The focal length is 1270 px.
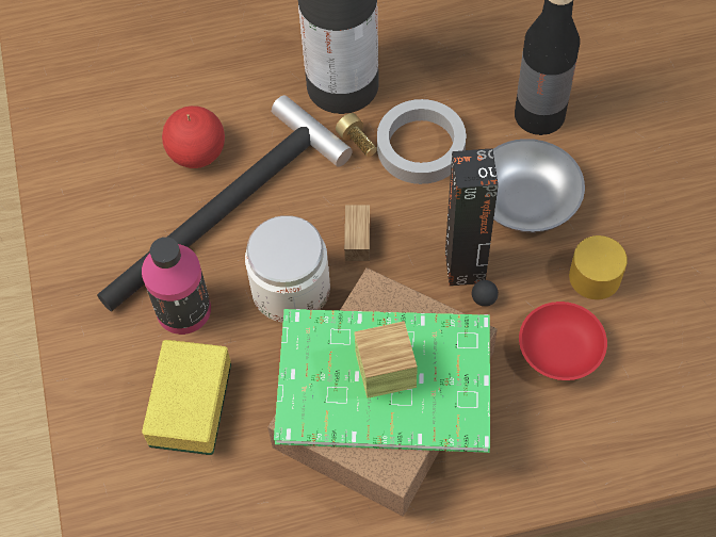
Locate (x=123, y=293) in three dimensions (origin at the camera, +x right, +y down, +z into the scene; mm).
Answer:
(-259, 28, 1396)

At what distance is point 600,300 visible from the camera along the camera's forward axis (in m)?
1.400

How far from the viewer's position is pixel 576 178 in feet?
4.749

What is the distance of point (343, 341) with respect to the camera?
4.278 feet

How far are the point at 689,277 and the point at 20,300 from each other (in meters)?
1.167

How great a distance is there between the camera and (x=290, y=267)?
4.330ft

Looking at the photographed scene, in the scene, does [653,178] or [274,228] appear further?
[653,178]

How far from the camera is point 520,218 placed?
1448 millimetres

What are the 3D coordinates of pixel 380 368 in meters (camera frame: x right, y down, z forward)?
(0.022, 0.096, 1.233)

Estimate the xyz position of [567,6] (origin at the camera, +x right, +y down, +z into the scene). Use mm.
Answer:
(218, -272, 1333)

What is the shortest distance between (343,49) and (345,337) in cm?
33.6

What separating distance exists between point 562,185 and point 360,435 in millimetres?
403

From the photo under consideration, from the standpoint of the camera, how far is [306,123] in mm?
1492

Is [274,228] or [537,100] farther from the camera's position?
[537,100]

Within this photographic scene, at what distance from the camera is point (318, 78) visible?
1.482 metres

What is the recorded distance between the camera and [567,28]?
53.63 inches

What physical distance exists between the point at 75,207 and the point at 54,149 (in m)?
0.088

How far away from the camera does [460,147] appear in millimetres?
1473

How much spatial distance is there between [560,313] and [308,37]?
415mm

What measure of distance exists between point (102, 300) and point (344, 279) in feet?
0.883
